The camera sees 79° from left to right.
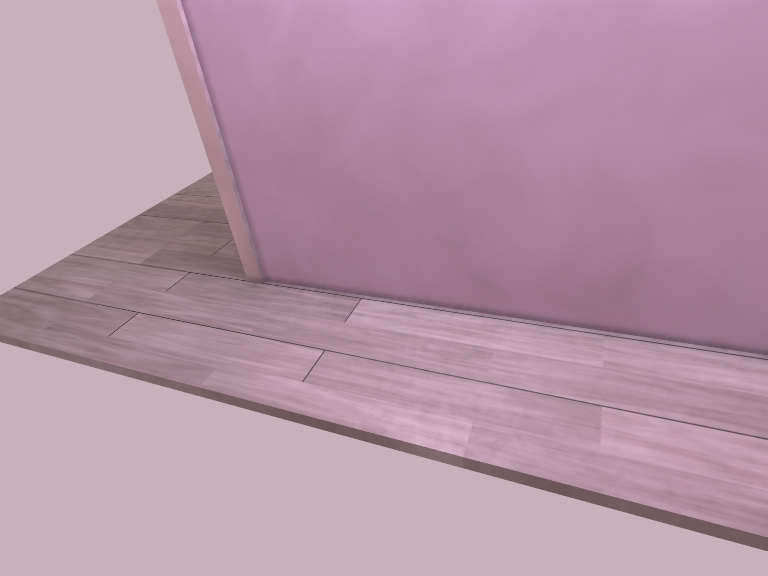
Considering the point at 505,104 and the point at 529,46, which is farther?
the point at 505,104

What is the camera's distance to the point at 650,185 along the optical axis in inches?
50.14

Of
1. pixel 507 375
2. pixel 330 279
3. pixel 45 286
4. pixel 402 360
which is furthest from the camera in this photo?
pixel 45 286

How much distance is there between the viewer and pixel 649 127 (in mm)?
1197

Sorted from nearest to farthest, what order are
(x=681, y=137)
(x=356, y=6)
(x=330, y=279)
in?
(x=681, y=137) < (x=356, y=6) < (x=330, y=279)

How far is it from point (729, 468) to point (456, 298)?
0.921 metres

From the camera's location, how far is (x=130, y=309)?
6.595 ft

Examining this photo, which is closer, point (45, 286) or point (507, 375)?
point (507, 375)

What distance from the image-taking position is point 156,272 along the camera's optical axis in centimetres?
225.5

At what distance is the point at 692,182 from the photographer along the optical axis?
4.040ft

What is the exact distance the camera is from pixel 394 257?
174.0cm

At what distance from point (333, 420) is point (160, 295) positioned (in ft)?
3.758

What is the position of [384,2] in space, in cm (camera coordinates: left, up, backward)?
(-0.1, 77.2, -126.4)

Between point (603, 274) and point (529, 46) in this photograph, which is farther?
point (603, 274)

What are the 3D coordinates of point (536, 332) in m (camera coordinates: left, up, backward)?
(-0.526, -0.154, -1.614)

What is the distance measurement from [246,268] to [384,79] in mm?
1049

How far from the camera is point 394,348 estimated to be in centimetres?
162.5

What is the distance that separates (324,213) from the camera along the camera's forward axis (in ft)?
5.730

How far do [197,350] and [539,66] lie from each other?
1455 mm

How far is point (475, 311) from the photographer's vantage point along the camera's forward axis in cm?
174.1

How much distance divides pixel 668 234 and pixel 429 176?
2.346ft

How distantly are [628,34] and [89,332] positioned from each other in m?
2.097

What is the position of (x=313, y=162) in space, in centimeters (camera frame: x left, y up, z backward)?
(24.7, 44.0, -163.8)
